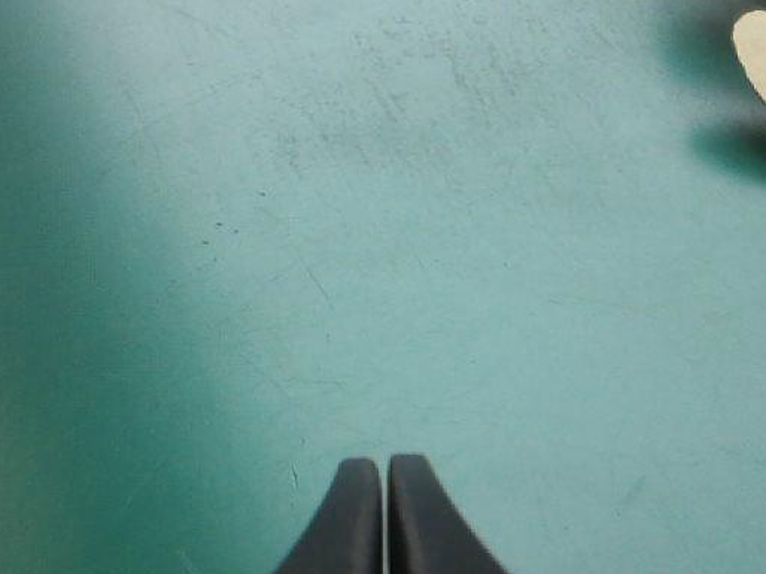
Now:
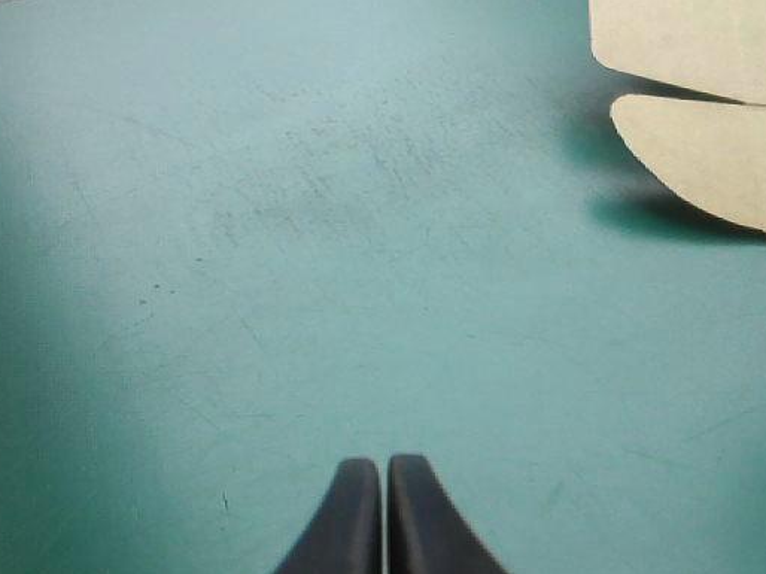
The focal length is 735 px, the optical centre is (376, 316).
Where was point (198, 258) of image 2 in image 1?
[262, 192]
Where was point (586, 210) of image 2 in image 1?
[690, 150]
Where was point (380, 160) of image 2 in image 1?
[460, 75]
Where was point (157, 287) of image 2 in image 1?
[219, 225]
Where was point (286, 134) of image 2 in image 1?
[355, 38]
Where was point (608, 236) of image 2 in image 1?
[714, 183]
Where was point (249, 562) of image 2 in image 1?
hidden
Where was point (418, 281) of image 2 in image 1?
[497, 231]
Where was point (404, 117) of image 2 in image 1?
[488, 18]
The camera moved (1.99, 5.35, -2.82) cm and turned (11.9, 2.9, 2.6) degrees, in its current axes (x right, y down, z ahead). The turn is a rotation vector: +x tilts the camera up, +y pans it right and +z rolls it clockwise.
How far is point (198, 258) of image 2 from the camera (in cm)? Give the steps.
Same point in image 1: (262, 192)
Lens distortion: small
Corrected for the turn = (262, 192) rotated by (-11.9, -2.9, -2.6) degrees = (223, 351)
Disparity in y = 351 - 258 = 93 px
Pixels from centre = 351 - 316 = 35 px
Depth = (focal length * move down - pixels from centre * move ahead) / disparity = (735 * 5.35 - 35 * (-2.82)) / 93 = (3932.25 - (-98.7)) / 93 = 4030.95 / 93 = 43.3 cm
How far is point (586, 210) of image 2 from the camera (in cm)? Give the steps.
Same point in image 1: (690, 150)
Lens distortion: small
Corrected for the turn = (690, 150) rotated by (-11.9, -2.9, -2.6) degrees = (635, 295)
Disparity in y = 295 - 210 = 85 px
Pixels from centre = 295 - 316 = -21 px
Depth = (focal length * move down - pixels from centre * move ahead) / disparity = (735 * 5.35 - (-21) * (-2.82)) / 85 = (3932.25 - 59.22) / 85 = 3873.03 / 85 = 45.6 cm
